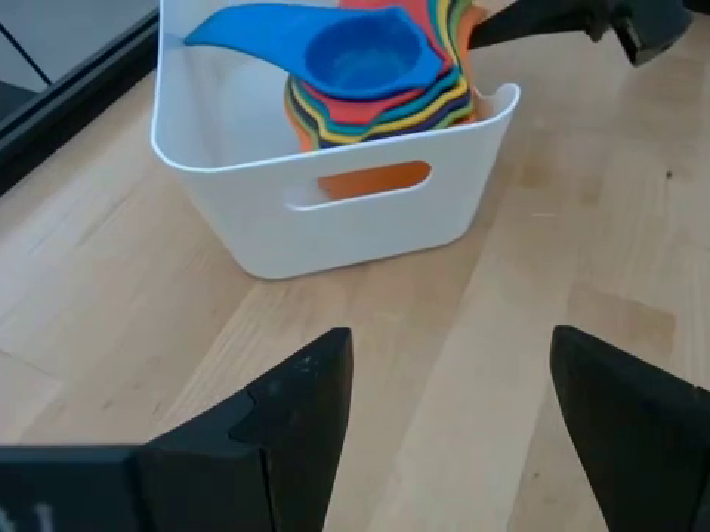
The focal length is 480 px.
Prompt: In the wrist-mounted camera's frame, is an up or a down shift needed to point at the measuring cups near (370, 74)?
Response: up

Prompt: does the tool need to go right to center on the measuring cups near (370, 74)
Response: nope

